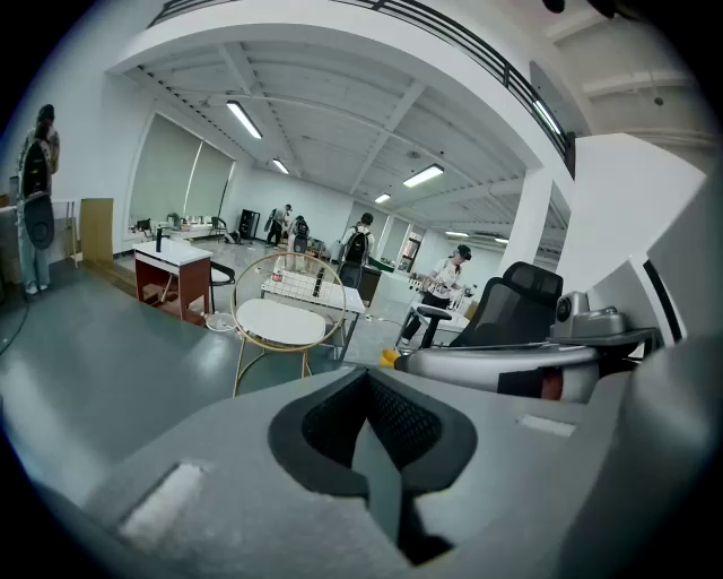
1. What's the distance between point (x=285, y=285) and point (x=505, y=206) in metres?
~3.61 m
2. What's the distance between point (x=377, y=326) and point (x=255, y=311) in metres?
~2.13 m
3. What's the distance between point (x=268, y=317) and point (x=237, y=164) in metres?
~5.96 m
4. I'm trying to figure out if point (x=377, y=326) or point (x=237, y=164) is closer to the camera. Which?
point (x=377, y=326)
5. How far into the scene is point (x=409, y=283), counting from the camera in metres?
~4.12 m
